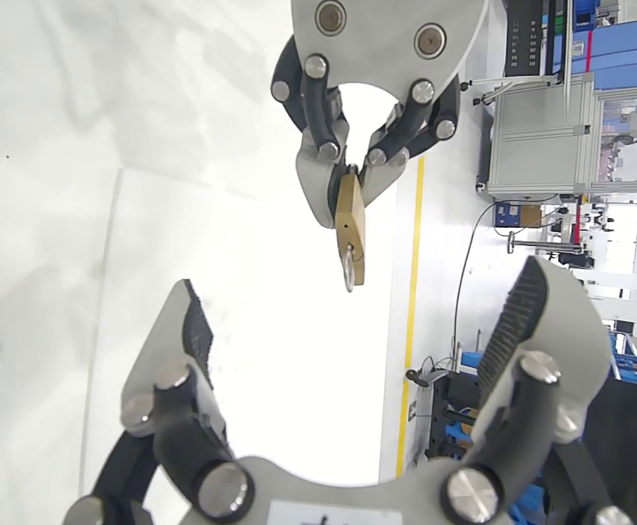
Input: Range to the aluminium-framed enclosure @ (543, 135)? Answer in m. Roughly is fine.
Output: I'd estimate 2.77 meters.
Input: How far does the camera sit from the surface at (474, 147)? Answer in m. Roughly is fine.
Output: Close to 2.88 meters.
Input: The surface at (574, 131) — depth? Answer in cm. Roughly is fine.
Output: The surface at (574, 131) sits about 262 centimeters away.
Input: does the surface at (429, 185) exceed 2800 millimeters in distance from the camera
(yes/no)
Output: No
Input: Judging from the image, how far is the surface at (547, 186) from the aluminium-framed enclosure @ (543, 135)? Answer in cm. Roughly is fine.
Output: Around 45 centimeters, point to point.
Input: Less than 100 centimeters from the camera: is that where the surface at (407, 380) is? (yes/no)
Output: No
